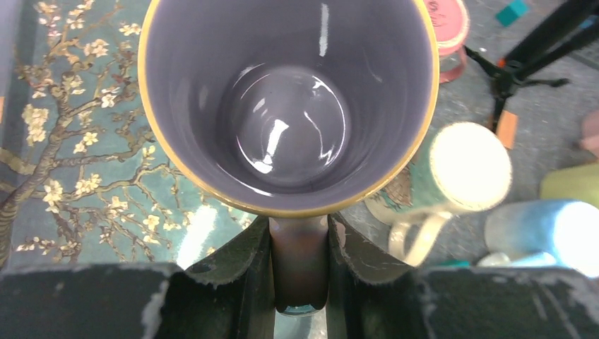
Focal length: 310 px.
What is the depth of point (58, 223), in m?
0.306
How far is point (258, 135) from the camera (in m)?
0.143
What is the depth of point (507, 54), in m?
0.416
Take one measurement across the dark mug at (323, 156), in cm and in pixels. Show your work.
Physical span ~ 7.0 cm
Opposite edges: (169, 156), (410, 156)
Span in pixels = 410 - 169 = 241 px
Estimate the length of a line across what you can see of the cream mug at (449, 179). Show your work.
Physical span ~ 14.0 cm
Opposite edges: (391, 225), (499, 141)
Span in pixels = sqrt((499 - 391)**2 + (225 - 141)**2) = 137 px
